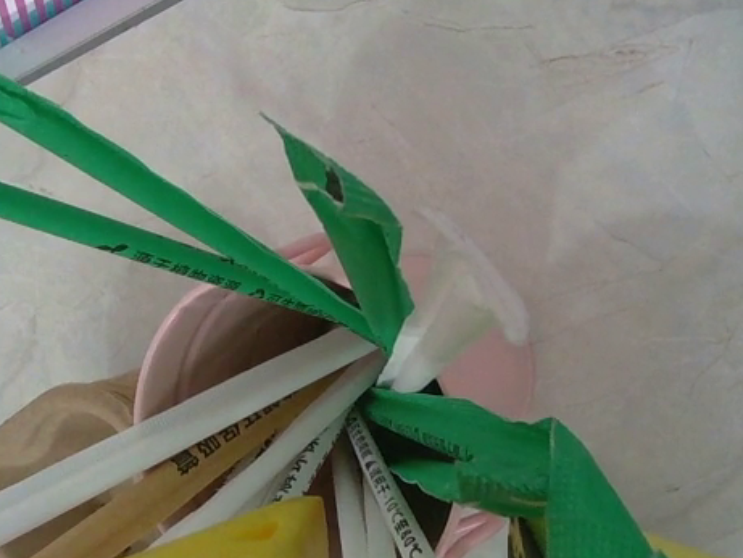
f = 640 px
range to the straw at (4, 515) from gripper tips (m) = 0.119
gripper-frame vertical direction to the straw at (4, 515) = down
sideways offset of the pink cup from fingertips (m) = left: 0.059
